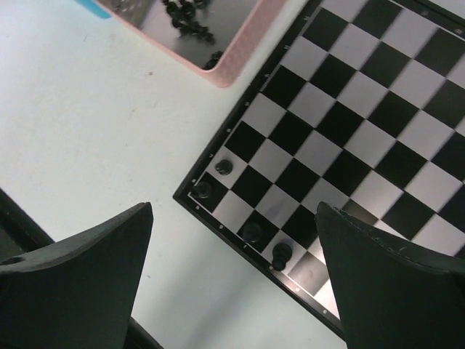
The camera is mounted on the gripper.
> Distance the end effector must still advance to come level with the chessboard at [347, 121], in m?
0.119
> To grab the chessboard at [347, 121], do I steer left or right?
right
